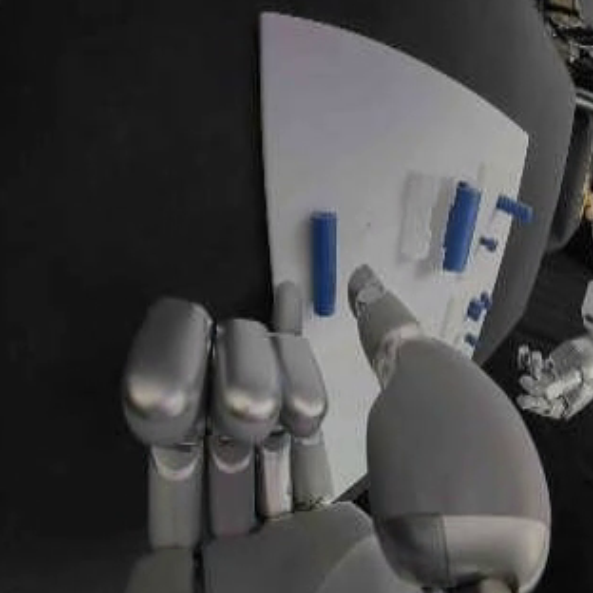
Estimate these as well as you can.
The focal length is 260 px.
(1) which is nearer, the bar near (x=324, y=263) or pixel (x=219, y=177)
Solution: pixel (x=219, y=177)
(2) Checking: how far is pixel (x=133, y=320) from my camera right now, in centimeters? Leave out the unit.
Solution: 11.6
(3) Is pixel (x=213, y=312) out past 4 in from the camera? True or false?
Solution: True
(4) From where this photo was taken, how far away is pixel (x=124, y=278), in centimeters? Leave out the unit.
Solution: 10.9
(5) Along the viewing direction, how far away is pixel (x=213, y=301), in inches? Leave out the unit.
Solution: 5.3
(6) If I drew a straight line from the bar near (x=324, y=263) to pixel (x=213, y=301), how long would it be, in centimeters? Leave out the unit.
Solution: 6.2
